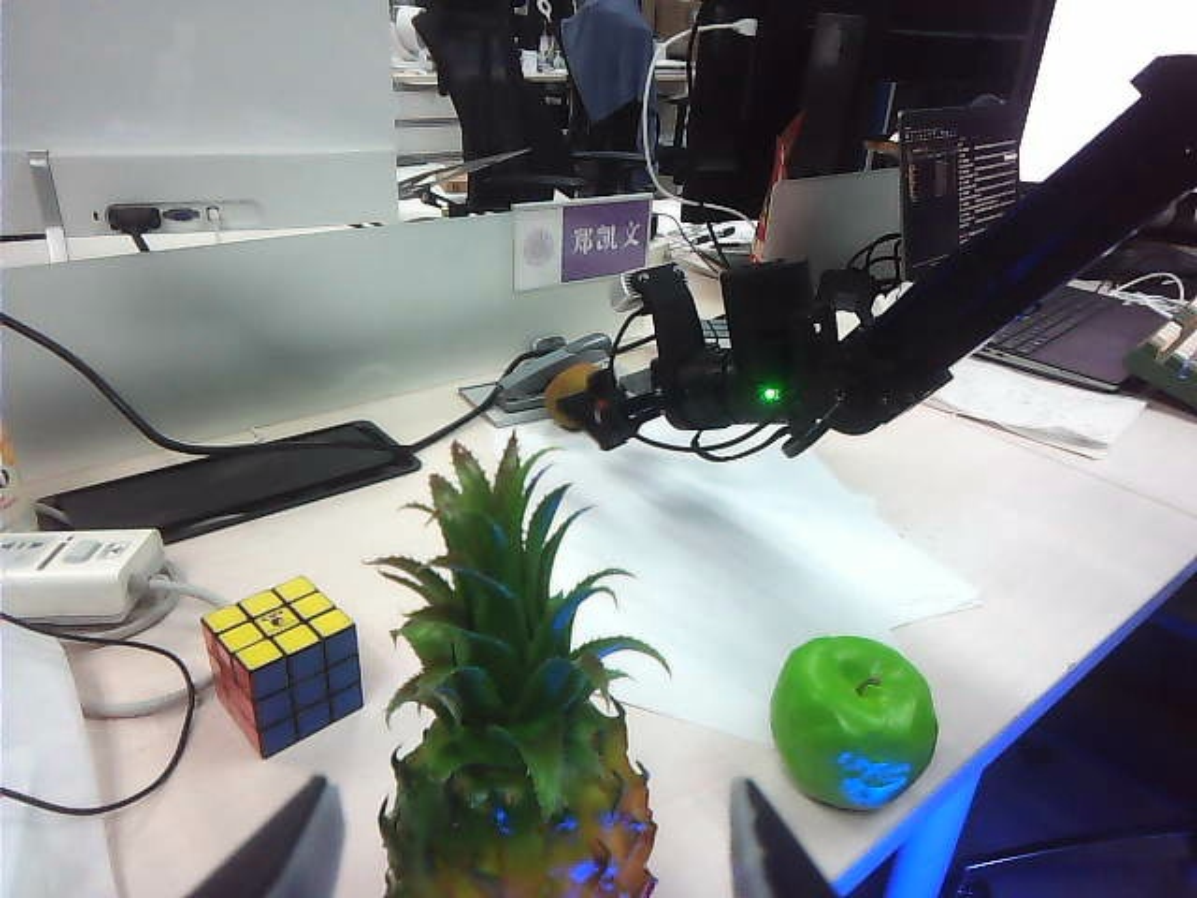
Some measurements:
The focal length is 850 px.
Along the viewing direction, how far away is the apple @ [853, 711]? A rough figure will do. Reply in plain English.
It's about 403 millimeters away.
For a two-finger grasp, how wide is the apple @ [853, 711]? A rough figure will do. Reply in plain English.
About 79 millimeters.
